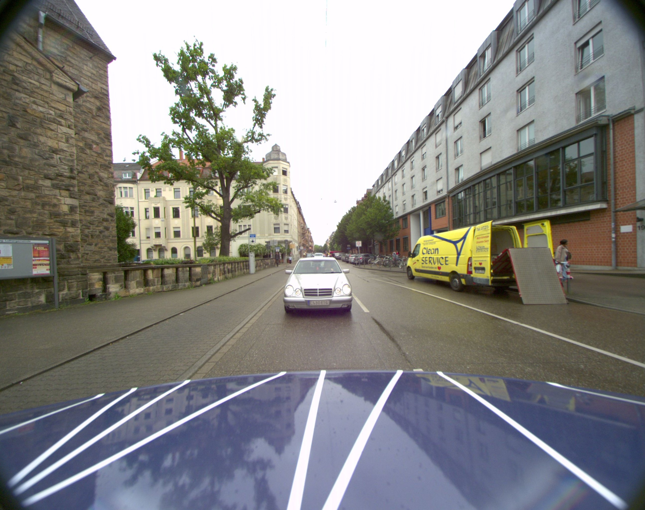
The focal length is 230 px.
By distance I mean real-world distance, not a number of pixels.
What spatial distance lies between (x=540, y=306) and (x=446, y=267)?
3335 mm

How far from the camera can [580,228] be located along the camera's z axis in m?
12.3

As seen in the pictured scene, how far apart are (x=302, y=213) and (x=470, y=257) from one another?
242 feet

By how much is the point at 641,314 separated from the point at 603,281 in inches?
203

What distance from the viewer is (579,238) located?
40.6 feet

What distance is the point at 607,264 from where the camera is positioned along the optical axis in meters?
11.2

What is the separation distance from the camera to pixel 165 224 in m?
40.8

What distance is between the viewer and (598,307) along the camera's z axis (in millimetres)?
6226

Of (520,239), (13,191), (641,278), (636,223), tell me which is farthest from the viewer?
(636,223)

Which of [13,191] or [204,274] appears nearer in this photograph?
[13,191]

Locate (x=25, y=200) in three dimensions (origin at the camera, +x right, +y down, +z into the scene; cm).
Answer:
(-806, -153, 612)

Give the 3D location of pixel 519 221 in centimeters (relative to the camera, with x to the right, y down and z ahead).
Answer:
(1298, -239, 1502)

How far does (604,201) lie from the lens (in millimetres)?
11116

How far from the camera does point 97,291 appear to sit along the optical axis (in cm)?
736

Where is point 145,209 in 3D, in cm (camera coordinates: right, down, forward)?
(-3253, -881, 4136)

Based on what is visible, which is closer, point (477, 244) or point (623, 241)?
point (477, 244)

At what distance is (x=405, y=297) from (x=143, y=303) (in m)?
9.24

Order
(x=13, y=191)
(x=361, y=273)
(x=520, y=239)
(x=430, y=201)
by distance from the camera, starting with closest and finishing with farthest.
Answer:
(x=13, y=191)
(x=520, y=239)
(x=361, y=273)
(x=430, y=201)

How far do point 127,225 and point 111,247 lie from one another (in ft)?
15.9

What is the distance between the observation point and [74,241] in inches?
272

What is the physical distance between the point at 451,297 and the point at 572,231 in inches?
393

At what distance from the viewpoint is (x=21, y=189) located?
6.08 metres

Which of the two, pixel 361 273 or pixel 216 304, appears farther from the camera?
pixel 361 273
